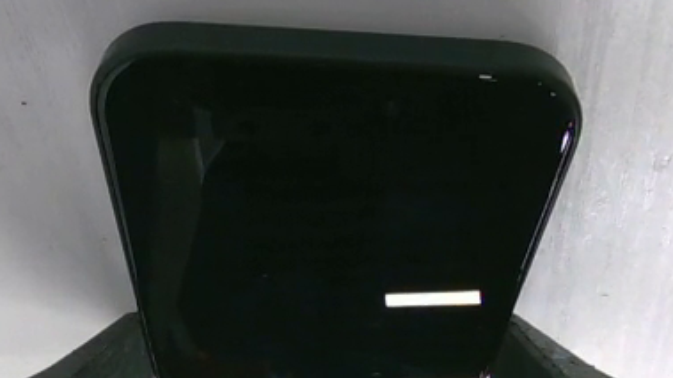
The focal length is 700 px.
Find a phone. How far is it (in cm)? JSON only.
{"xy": [338, 263], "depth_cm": 11.5}
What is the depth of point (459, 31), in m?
0.096
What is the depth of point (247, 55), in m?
0.089
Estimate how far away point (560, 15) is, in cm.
9.4
